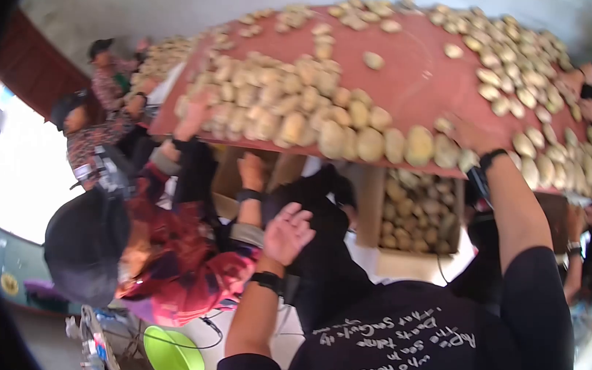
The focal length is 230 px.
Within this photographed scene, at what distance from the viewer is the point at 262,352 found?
0.317 meters

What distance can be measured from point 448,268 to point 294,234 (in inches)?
20.00

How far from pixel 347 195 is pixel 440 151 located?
454 millimetres

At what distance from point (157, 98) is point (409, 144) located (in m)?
1.282

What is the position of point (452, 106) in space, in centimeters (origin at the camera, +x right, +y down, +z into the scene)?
(44.6, -22.1, 50.4)

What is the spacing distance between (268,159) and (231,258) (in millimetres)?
700

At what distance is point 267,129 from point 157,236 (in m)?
0.403

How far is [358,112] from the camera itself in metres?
0.558

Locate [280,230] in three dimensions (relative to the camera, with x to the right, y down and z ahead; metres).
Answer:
(-0.034, 0.099, 0.485)

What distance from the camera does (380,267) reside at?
0.670 m

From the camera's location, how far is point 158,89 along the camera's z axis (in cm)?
109.9

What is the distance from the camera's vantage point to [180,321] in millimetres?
358

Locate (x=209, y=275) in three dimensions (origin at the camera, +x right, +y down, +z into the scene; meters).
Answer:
(-0.198, 0.205, 0.455)

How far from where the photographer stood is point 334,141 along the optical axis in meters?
0.531

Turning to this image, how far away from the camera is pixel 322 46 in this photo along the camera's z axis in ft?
2.251

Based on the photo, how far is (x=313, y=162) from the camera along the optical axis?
93.7 centimetres

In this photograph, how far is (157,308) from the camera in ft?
1.109
